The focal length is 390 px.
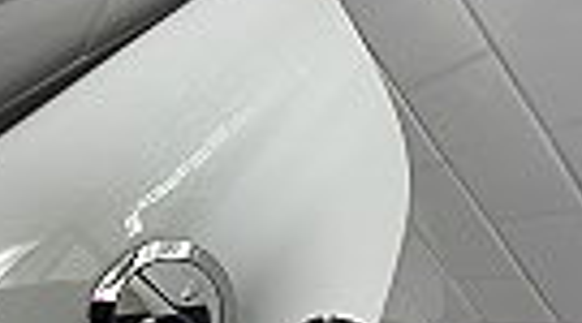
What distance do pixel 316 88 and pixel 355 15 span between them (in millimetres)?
124

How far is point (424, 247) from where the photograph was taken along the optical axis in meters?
0.45

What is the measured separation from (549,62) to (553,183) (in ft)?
0.34

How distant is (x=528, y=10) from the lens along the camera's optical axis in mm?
280

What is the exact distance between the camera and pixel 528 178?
0.34 meters

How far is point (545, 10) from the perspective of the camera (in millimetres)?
275

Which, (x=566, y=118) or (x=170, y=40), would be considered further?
(x=566, y=118)

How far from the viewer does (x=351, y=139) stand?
0.863 ft

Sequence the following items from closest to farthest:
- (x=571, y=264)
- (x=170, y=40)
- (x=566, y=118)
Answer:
(x=170, y=40) → (x=566, y=118) → (x=571, y=264)

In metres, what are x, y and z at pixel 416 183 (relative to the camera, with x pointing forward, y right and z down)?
(0.407, 0.127, 0.023)

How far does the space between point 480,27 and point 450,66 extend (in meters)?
0.04

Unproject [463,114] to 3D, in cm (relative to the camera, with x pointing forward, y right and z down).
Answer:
(34.2, 14.5, -3.9)

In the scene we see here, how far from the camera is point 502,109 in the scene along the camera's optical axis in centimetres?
32.4

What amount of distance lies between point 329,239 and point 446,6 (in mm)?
199

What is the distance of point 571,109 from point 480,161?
0.08 m

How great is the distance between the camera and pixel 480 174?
14.34 inches

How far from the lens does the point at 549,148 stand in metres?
0.32

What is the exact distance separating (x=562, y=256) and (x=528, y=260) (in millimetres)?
29

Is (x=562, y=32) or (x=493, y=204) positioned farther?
(x=493, y=204)

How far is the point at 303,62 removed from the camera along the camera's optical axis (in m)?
0.25

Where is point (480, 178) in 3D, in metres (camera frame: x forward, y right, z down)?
(0.366, 0.171, 0.016)

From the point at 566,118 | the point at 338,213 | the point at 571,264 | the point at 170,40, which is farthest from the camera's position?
the point at 571,264

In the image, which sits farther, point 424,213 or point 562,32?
point 424,213
